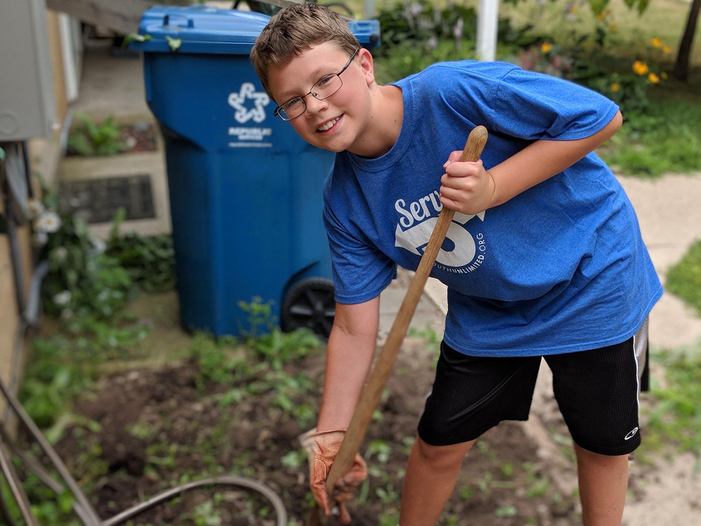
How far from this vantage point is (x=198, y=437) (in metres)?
3.13

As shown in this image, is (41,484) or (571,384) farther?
(41,484)

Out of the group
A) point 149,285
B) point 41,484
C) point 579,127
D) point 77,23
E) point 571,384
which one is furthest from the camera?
point 77,23

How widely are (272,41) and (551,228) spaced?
2.15 ft

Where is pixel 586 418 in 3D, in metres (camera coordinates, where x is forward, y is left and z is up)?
(1.74, -0.51, -0.34)

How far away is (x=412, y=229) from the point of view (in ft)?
5.31

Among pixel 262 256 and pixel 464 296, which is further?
pixel 262 256

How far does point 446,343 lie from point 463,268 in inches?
9.8

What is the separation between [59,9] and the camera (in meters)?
3.79

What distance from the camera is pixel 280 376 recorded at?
3450 millimetres

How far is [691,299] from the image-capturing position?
3.99 metres

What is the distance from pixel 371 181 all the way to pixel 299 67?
0.29 m

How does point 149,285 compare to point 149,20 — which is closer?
point 149,20

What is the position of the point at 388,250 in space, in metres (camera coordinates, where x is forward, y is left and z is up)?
(1.69, -0.08, 0.03)

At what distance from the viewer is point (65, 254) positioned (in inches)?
163

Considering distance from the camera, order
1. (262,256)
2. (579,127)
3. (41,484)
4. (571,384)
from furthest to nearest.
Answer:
(262,256), (41,484), (571,384), (579,127)

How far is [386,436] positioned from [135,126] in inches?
190

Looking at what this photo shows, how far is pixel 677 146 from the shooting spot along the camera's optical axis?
5933 mm

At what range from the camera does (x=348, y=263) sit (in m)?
1.72

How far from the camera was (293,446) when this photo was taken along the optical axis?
3.06 meters

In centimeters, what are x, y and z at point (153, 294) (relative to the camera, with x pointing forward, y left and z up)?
(434, 107, -17)

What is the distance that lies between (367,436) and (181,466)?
2.30 ft

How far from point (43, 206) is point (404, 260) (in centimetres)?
300
